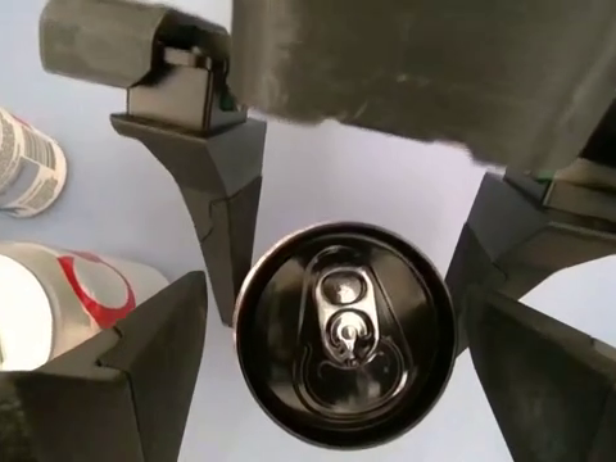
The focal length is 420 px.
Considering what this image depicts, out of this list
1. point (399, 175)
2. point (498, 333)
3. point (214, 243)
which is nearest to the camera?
point (498, 333)

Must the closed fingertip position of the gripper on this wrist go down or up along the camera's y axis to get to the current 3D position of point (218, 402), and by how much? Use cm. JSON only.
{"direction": "down", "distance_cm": 8.4}

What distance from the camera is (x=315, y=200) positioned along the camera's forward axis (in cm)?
26.9

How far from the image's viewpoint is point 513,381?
8.6cm

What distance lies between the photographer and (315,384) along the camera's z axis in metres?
0.136

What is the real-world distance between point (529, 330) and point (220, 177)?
3.22 inches

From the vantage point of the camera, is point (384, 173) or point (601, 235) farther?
point (384, 173)

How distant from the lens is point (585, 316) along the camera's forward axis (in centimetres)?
25.6

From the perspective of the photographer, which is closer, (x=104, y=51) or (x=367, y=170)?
(x=104, y=51)

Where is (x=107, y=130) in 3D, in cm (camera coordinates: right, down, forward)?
(-13.5, -6.7, 27.7)

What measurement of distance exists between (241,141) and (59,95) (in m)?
0.229

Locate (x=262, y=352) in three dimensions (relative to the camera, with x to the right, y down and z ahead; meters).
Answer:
(-0.015, 0.040, 0.137)

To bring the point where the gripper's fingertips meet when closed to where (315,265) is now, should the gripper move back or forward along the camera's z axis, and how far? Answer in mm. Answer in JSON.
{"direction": "forward", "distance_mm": 31}

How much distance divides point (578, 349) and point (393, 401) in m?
0.073

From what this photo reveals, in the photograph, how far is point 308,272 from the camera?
0.460ft

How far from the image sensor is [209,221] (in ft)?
0.408

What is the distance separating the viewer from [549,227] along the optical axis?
4.49 inches

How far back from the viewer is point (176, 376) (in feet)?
0.257

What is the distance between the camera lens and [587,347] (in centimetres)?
7.6

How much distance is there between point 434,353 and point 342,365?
0.031m

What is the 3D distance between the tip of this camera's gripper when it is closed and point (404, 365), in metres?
0.044

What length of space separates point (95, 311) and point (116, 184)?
141mm

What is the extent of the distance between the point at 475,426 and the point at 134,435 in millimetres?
246

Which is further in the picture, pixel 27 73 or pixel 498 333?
pixel 27 73

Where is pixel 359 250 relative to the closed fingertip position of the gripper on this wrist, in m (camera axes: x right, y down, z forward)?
(0.007, -0.013, 0.032)

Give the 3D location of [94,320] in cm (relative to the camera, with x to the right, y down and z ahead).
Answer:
(-7.7, 3.2, 14.9)

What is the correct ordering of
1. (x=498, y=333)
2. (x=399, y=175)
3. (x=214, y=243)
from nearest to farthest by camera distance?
(x=498, y=333)
(x=214, y=243)
(x=399, y=175)
